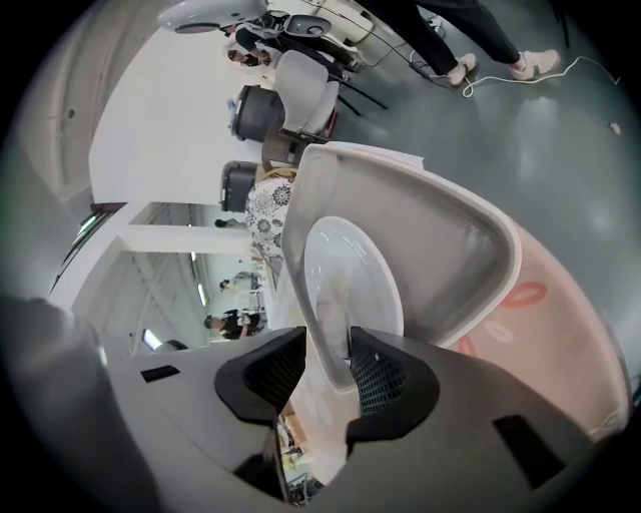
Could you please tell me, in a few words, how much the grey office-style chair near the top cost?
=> Sorry, the photo can't show that.
i need the depth for the point at <303, 383>
In cm, please. Round it. Reply in plain English.
=> From the lens, the point at <303, 383> is about 30 centimeters away.
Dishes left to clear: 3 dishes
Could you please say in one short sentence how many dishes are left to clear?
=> There are 3 dishes left to clear.
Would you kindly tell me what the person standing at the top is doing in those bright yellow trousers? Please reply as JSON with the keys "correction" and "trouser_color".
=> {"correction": "The trousers are not bright yellow; they are dark.", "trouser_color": "black"}
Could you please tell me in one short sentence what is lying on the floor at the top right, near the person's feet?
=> It is a white cable.
what's the real distance the plate at pixel <366, 266> to the point at <375, 182>
In cm, please. Round it. Reply in plain English.
=> The direct distance between the plate at pixel <366, 266> and the point at <375, 182> works out to 7 centimeters.
